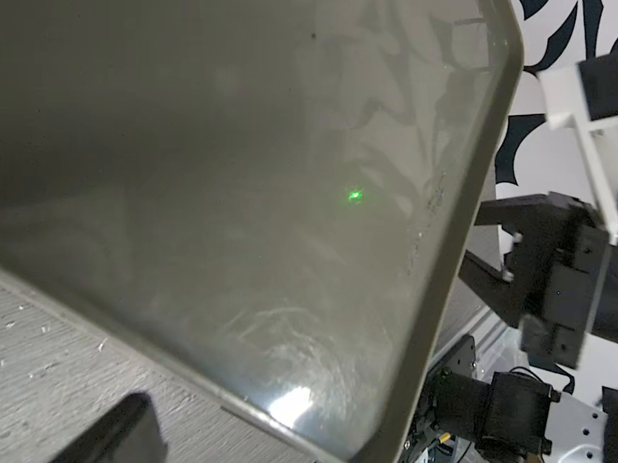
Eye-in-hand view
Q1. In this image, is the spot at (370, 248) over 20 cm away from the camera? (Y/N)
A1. N.

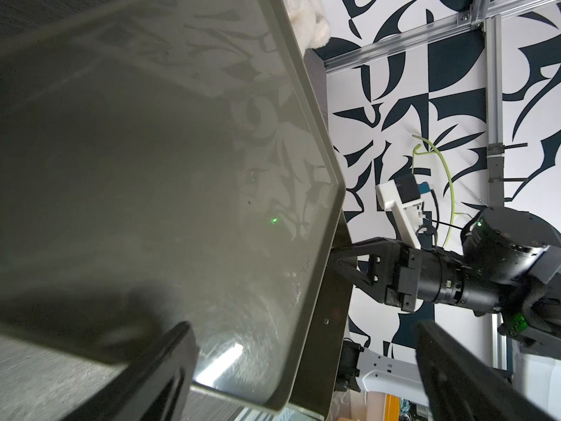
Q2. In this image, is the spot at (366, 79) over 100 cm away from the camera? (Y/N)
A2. N.

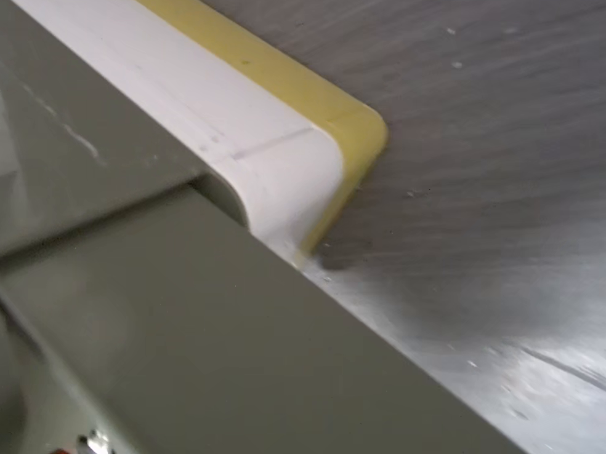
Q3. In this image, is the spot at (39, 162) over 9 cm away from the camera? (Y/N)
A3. N.

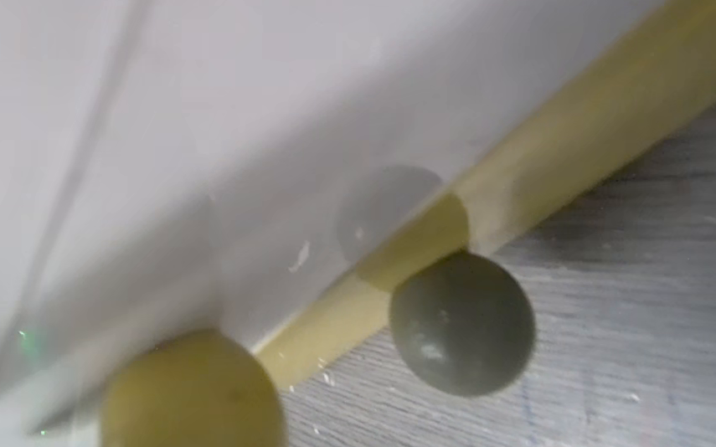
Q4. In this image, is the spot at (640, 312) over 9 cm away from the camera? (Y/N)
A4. Y.

